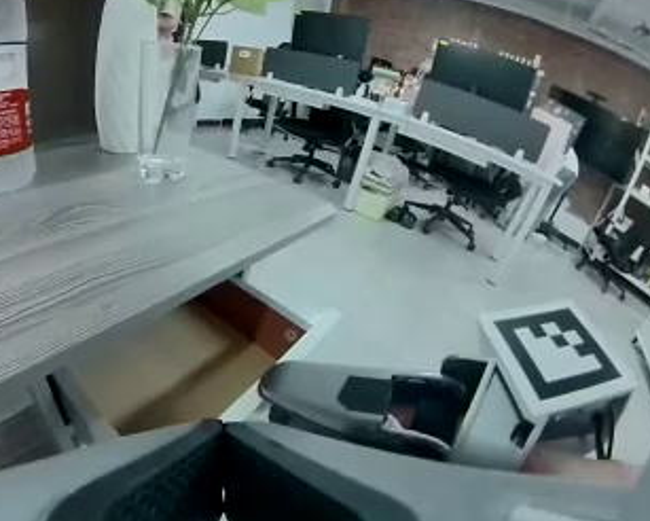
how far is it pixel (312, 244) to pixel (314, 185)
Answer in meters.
~1.036 m
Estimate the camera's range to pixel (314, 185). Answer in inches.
~107.1 in
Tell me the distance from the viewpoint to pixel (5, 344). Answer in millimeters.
~93 mm
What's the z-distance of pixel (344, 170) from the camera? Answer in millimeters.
~2950 mm
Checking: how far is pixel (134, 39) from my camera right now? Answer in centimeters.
~25.5 cm
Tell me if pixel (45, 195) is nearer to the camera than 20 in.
yes
